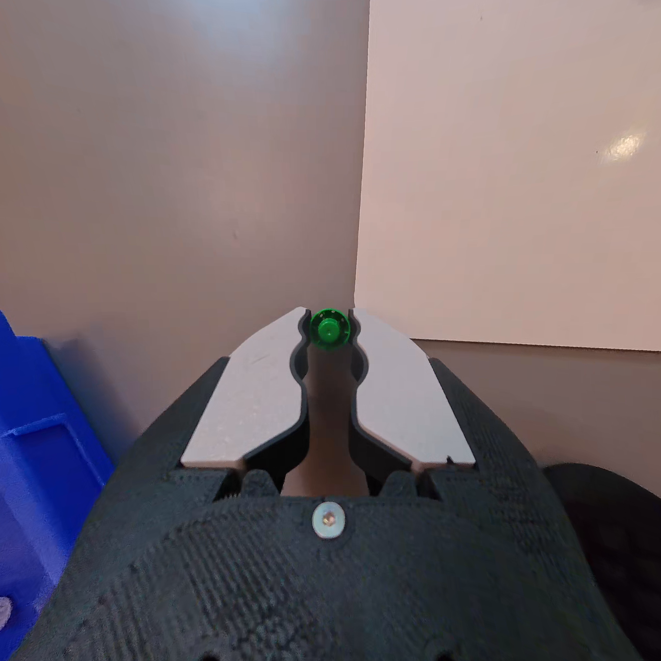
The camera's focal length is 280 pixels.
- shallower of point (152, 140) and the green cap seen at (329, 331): the green cap seen at (329, 331)
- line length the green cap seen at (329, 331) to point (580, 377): 12.9 cm
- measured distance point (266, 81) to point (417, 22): 7.9 cm
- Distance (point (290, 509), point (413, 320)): 11.3 cm
